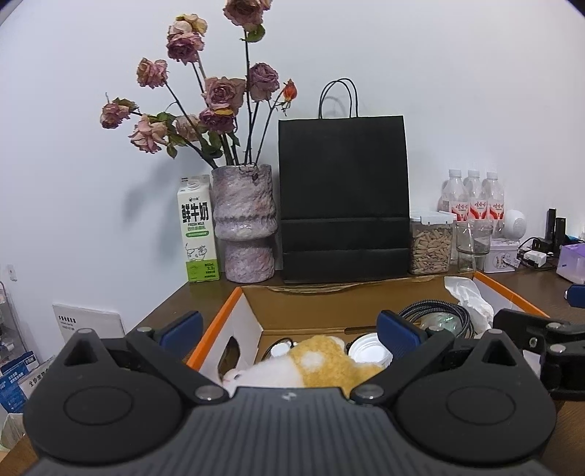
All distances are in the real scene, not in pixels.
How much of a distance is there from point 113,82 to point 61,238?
56.4cm

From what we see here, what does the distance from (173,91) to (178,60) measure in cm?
28.4

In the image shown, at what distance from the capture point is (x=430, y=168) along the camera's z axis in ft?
1.901

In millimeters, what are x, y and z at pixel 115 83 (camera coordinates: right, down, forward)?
(-528, -488, 592)

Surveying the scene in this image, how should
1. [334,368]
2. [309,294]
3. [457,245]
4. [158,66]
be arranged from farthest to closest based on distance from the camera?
[457,245]
[158,66]
[309,294]
[334,368]

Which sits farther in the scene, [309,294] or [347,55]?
[347,55]

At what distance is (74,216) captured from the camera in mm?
696

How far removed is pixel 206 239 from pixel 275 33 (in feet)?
1.767

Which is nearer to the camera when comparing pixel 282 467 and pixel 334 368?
pixel 282 467

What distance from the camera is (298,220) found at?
1.725ft

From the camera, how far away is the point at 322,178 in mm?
508

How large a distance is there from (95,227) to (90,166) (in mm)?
195

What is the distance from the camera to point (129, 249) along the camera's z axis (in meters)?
0.698

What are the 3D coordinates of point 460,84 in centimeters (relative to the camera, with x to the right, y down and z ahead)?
(44.3, -41.6, 51.7)

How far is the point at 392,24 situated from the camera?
49.8 cm

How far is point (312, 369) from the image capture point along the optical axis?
7.79 inches

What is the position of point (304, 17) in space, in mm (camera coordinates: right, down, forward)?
(36, -582, 518)

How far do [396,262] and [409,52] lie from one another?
527 mm

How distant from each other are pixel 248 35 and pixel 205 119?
16.0 centimetres

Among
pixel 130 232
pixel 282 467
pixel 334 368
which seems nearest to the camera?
pixel 282 467

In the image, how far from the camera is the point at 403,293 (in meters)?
0.329

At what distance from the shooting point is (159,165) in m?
0.638

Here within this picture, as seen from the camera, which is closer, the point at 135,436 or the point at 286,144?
the point at 135,436
